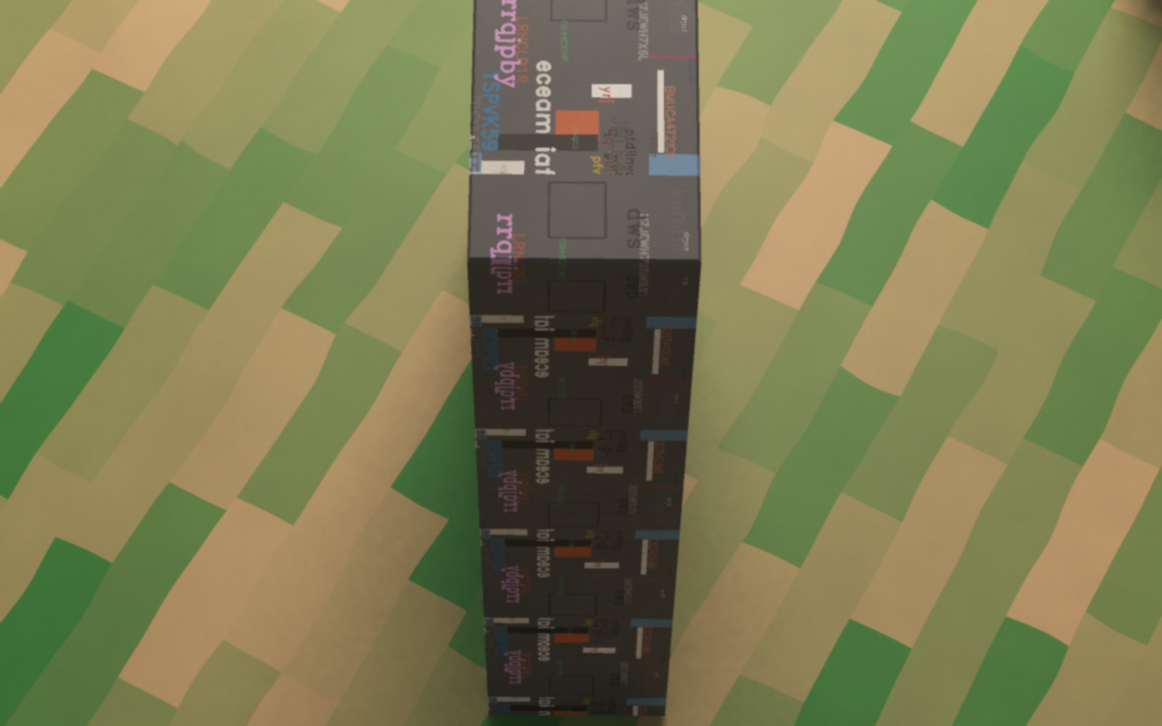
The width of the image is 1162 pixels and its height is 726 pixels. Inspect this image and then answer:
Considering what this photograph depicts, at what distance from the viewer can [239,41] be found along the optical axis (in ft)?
3.77

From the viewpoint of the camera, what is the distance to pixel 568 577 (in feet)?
3.08

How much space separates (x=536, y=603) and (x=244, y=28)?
29.1 cm

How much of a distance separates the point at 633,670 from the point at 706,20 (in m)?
0.27

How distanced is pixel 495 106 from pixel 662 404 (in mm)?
95

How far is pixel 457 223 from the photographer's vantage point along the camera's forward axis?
3.662 ft

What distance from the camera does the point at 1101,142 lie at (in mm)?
1133

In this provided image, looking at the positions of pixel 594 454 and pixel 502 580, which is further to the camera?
pixel 502 580

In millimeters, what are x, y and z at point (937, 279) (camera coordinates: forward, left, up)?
(1108, -120, 28)

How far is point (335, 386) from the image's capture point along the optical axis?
108.7 centimetres

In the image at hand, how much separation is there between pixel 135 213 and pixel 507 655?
22.8cm

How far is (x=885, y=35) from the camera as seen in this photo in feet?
3.78

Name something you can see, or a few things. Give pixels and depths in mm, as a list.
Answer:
- box (582, 342): 813 mm

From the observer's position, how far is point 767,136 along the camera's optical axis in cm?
113.3

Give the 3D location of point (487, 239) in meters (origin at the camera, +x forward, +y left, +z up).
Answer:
(0.780, 0.022, 0.029)

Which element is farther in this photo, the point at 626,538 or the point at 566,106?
the point at 626,538

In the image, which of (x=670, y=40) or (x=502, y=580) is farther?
(x=502, y=580)

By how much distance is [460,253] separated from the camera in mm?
1111
